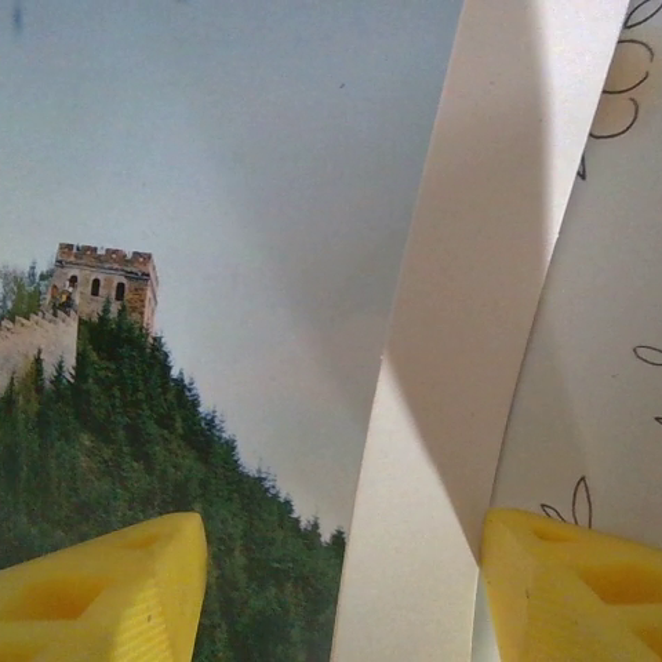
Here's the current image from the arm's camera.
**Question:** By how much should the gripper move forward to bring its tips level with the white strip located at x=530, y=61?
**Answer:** approx. 4 centimetres

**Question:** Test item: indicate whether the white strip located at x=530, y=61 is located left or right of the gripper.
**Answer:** right

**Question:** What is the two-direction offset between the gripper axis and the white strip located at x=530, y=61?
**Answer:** right: 3 centimetres; up: 7 centimetres

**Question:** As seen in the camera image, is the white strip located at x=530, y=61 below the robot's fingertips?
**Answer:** no

